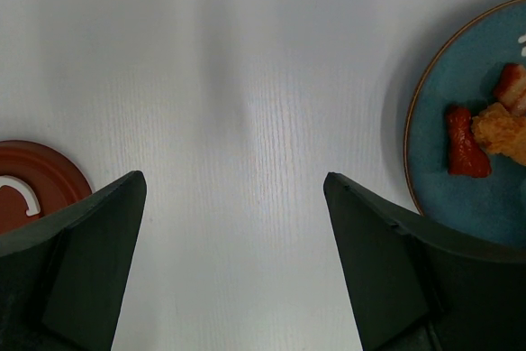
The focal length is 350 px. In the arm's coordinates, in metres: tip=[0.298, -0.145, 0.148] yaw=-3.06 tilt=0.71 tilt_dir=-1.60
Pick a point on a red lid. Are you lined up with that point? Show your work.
Red lid: at (9, 183)
Spot straight below the gripper: (222, 134)
Offset right in the picture ≈ -0.160 m
Offset up in the picture ≈ -0.034 m
Picture right, in the arm's axes = (cos(yaw), sin(yaw)) = (cos(-3.06), sin(-3.06)) = (-0.997, -0.082)
Picture up, in the arm's axes = (-sin(yaw), cos(yaw)) = (0.082, -0.997)
Move = offset right · picture right + offset up · picture up = -0.160 · (-0.997, -0.082) + (-0.034) · (0.082, -0.997) = (0.157, 0.047) m
Goal = tip + move = (0.298, -0.145) + (0.157, 0.047) = (0.455, -0.098) m
Length of the move = √(0.157² + 0.047²) = 0.164 m
Lined up (within 0.02 m)? 0.164 ≥ 0.02, so no
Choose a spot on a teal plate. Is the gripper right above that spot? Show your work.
Teal plate: at (487, 208)
Spot straight below the gripper: (222, 134)
Offset right in the picture ≈ 0.232 m
Offset up in the picture ≈ -0.064 m
Picture right, in the arm's axes = (cos(yaw), sin(yaw)) = (cos(-3.06), sin(-3.06)) = (-0.997, -0.082)
Picture up, in the arm's axes = (-sin(yaw), cos(yaw)) = (0.082, -0.997)
Move = offset right · picture right + offset up · picture up = 0.232 · (-0.997, -0.082) + (-0.064) · (0.082, -0.997) = (-0.237, 0.045) m
Goal = tip + move = (0.298, -0.145) + (-0.237, 0.045) = (0.061, -0.100) m
Length of the move = √((-0.237)² + 0.045²) = 0.241 m
Lined up (within 0.02 m)? 0.241 ≥ 0.02, so no
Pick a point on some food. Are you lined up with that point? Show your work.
Food: at (467, 159)
Spot straight below the gripper: (222, 134)
Offset right in the picture ≈ 0.194 m
Offset up in the picture ≈ -0.016 m
Picture right, in the arm's axes = (cos(yaw), sin(yaw)) = (cos(-3.06), sin(-3.06)) = (-0.997, -0.082)
Picture up, in the arm's axes = (-sin(yaw), cos(yaw)) = (0.082, -0.997)
Move = offset right · picture right + offset up · picture up = 0.194 · (-0.997, -0.082) + (-0.016) · (0.082, -0.997) = (-0.195, 0.000) m
Goal = tip + move = (0.298, -0.145) + (-0.195, 0.000) = (0.103, -0.145) m
Length of the move = √((-0.195)² + 0.000²) = 0.195 m
Lined up (within 0.02 m)? 0.195 ≥ 0.02, so no
